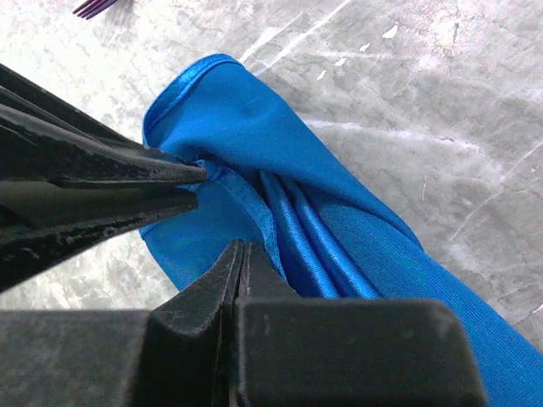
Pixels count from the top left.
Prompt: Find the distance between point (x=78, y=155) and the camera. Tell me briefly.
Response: In camera coordinates, point (x=78, y=155) has a depth of 8.8 centimeters.

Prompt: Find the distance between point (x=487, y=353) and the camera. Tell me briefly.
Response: In camera coordinates, point (x=487, y=353) has a depth of 10.6 centimeters.

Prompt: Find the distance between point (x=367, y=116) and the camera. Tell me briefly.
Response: In camera coordinates, point (x=367, y=116) has a depth of 14.2 centimeters.

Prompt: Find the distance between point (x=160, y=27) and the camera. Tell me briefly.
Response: In camera coordinates, point (x=160, y=27) has a depth of 20.5 centimeters.

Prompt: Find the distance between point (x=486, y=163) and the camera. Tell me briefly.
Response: In camera coordinates, point (x=486, y=163) has a depth of 12.1 centimeters.

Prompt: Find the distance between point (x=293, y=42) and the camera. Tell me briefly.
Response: In camera coordinates, point (x=293, y=42) has a depth of 16.1 centimeters.

